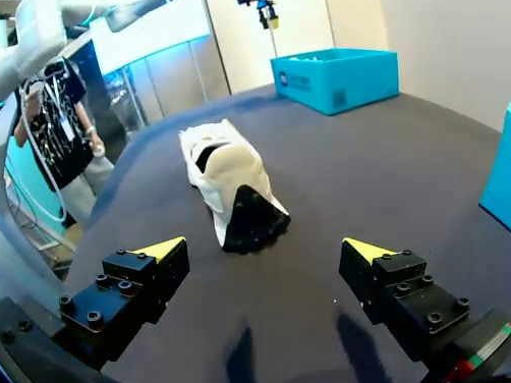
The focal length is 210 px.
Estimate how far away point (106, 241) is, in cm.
28.7
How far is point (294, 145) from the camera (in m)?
0.433
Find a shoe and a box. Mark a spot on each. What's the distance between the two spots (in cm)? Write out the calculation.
Shoe: at (224, 163), depth ≈ 20.2 cm
Box: at (333, 80), depth ≈ 48.0 cm
Offset across the image ≈ 29.0 cm
Depth offset = 48.0 - 20.2 = 27.8 cm
Total distance = √(offset across the image² + depth offset²) = √(29.0² + 27.8²) = 40.2 cm
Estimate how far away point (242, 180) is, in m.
0.208
